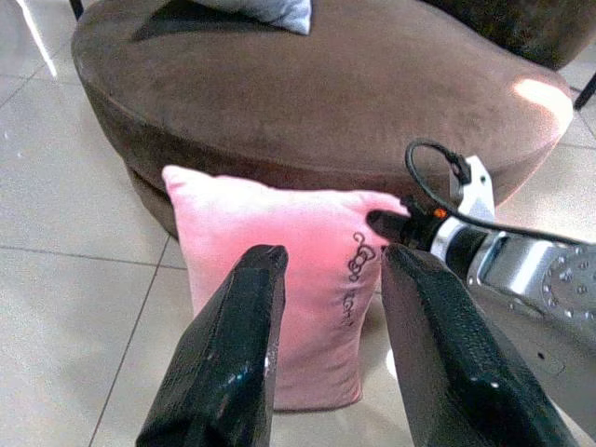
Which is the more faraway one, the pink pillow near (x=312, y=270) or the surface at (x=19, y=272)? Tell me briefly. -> I think the surface at (x=19, y=272).
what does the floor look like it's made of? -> Glossy tile
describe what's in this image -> A pink pillow stands on a light floor against a brown cushioned seat, with two dark gripper fingers in front of it and part of a robot arm reaching in from the right.
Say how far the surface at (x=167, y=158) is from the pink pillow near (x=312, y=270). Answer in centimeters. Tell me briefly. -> Just about 26.0 cm.
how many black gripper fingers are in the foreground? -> There are two black gripper fingers in the foreground.
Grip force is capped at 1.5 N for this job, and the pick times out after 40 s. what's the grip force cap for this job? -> 1.5 N
